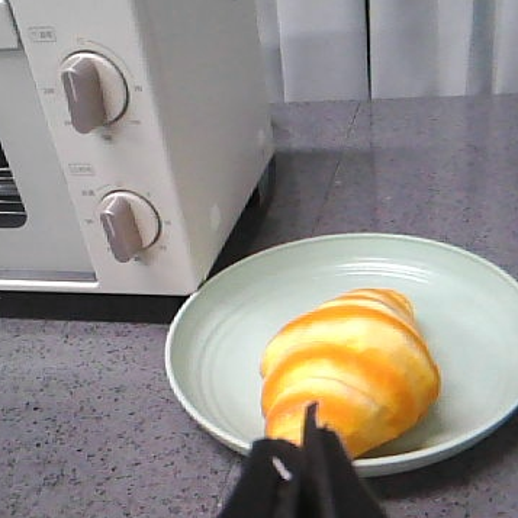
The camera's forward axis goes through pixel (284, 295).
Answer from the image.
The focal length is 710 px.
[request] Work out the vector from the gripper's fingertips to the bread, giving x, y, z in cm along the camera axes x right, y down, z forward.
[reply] 2.7, -0.6, 18.6
